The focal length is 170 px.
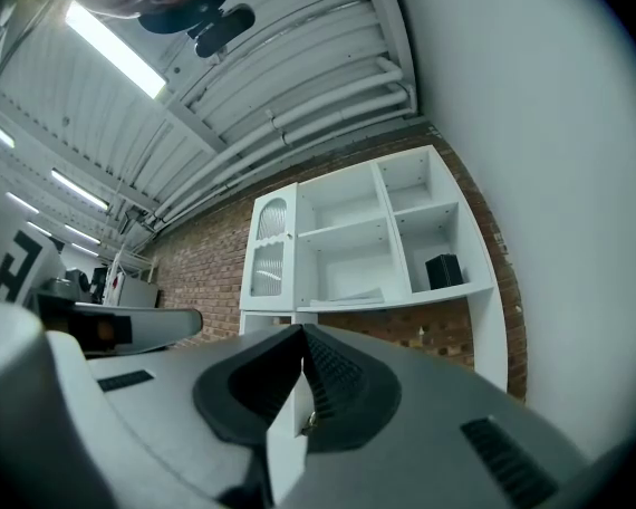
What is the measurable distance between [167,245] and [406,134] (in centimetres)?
354.2

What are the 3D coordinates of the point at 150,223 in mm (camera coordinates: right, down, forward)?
(-2883, -484, 2091)

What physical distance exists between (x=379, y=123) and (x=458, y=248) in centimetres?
121.8

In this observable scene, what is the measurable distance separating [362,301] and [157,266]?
130.14 inches

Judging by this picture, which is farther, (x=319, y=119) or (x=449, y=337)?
(x=319, y=119)

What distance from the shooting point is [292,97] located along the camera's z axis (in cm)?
112.5

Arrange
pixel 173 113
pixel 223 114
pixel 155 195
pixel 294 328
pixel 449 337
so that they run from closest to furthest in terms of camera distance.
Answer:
1. pixel 294 328
2. pixel 449 337
3. pixel 173 113
4. pixel 223 114
5. pixel 155 195

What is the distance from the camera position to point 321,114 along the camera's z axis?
106.6 centimetres

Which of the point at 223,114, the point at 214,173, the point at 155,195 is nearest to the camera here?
the point at 223,114

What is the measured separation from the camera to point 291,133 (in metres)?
1.123

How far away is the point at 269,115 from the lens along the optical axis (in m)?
1.003

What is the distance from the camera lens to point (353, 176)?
2.635 ft

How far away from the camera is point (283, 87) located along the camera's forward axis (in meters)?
1.034

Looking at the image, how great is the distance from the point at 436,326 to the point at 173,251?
9.970 ft

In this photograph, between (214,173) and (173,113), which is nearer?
(173,113)

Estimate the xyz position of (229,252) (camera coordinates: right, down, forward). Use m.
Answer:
(-0.798, -0.008, 1.403)

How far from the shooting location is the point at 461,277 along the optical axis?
50.7cm

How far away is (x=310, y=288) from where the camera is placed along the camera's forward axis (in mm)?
788

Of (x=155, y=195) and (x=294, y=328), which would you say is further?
(x=155, y=195)

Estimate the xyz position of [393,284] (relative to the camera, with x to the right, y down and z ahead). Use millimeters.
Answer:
(346, 138, 745)

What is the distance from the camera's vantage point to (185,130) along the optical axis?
106.9 centimetres

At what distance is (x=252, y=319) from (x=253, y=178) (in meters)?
1.477

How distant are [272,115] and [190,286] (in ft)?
5.982
